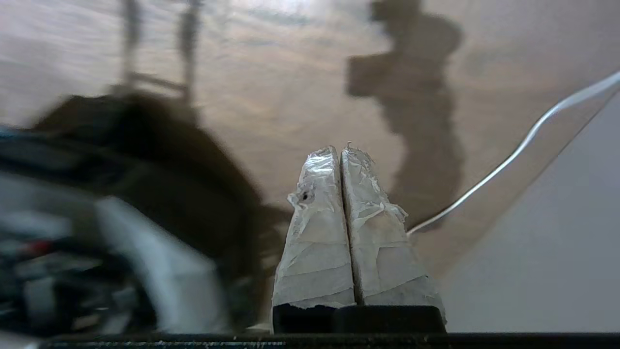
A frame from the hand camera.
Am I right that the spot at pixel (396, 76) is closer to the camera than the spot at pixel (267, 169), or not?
yes
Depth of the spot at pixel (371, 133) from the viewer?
21.9 in
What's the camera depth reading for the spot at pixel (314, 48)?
18.8 in
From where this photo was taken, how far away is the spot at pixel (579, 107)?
19.4 in
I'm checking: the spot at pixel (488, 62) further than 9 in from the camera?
yes
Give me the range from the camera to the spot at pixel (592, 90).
18.7 in
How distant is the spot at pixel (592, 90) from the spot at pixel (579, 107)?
1.1 in
